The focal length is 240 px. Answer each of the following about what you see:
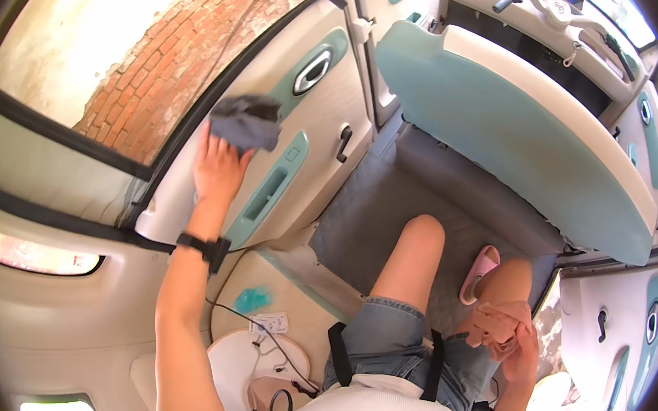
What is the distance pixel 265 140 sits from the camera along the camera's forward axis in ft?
1.297

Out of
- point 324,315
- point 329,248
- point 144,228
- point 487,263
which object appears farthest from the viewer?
point 329,248

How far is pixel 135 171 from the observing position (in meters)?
0.297

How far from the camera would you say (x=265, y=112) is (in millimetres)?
399

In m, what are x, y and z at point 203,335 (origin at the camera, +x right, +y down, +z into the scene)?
(-0.406, 0.425, 0.637)

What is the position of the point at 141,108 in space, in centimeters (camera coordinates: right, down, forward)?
(-97.5, -50.8, 91.7)

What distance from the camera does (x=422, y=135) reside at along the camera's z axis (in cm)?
76.8

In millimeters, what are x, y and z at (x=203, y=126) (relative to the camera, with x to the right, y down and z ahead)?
(-199, -125, 337)

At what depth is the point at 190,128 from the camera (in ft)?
1.111

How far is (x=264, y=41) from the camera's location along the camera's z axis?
353 millimetres

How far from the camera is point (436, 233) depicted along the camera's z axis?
0.492m

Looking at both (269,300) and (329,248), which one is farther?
(329,248)

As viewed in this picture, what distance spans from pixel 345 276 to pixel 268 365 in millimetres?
508

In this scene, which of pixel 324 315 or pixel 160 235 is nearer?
pixel 160 235

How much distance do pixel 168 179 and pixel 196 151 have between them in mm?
69

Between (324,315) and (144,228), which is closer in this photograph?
(144,228)

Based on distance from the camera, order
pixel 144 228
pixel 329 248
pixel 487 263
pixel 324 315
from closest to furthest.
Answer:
pixel 144 228
pixel 324 315
pixel 487 263
pixel 329 248

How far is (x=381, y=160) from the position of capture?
1.032 metres

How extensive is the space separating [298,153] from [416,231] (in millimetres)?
317

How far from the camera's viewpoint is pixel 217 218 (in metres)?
0.361

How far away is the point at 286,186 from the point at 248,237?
0.150 meters

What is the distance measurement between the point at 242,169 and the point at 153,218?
0.189 m

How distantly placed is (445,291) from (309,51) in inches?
35.84
